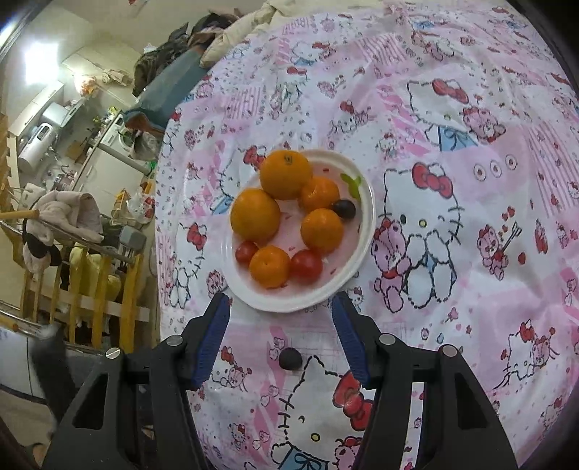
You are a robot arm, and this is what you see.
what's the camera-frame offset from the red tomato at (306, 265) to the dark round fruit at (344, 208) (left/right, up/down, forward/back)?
Right 38 mm, then up 55 mm, then forward 2 mm.

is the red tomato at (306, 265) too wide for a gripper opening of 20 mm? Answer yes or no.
Yes.

